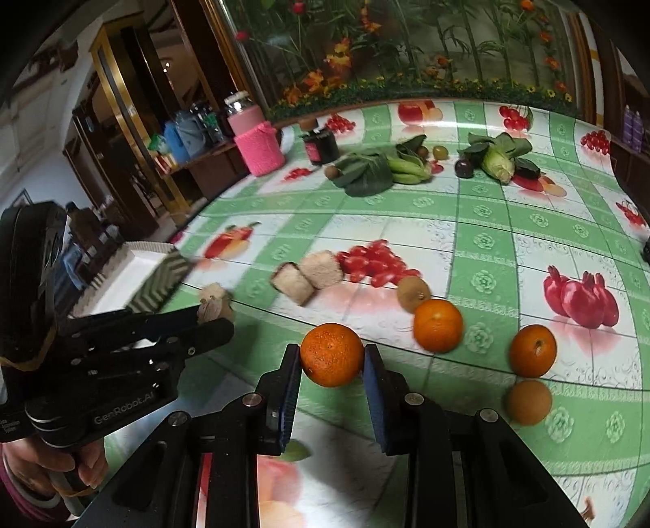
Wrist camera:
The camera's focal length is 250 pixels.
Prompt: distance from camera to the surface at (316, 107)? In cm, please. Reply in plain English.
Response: 105.2 cm or so.

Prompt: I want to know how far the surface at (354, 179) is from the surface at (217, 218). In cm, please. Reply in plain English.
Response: It's about 24.1 cm.

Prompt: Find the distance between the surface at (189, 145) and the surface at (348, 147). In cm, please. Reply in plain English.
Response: Around 138.7 cm, point to point.

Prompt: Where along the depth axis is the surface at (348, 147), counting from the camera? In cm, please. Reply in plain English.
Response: 44.9 cm or so.

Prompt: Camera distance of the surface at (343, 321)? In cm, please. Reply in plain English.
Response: About 18.2 cm.

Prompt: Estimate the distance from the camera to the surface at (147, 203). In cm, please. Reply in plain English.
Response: The camera is 326.9 cm from the surface at (147, 203).

